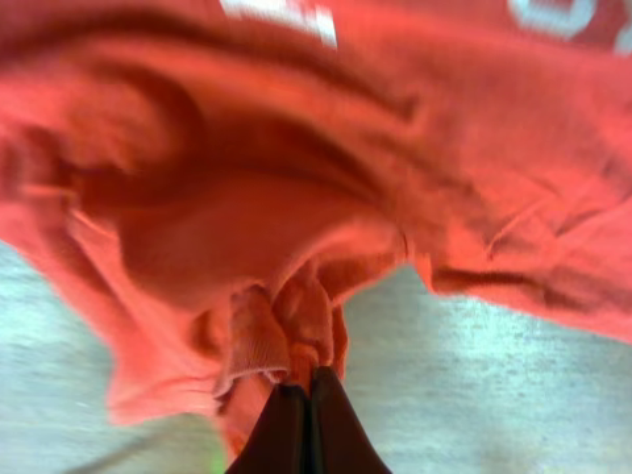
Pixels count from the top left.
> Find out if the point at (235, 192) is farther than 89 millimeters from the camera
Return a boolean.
true
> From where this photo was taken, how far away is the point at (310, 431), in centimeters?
7.4 centimeters
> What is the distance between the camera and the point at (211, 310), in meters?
0.166 meters
